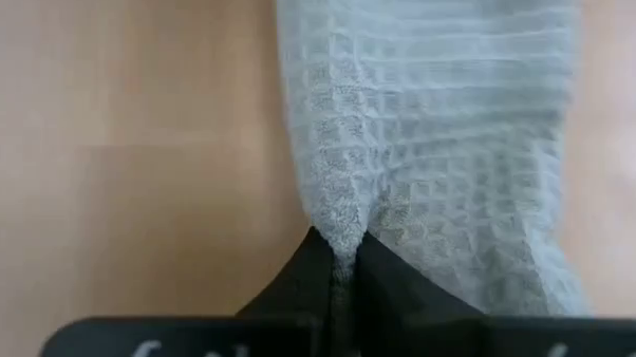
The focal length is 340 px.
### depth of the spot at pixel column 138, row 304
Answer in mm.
100 mm

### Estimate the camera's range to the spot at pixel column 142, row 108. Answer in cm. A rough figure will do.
10 cm

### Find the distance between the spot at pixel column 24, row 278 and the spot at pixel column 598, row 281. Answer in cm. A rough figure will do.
20 cm

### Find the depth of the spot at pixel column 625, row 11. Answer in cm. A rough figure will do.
16 cm

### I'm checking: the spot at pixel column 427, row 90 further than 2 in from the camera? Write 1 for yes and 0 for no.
1

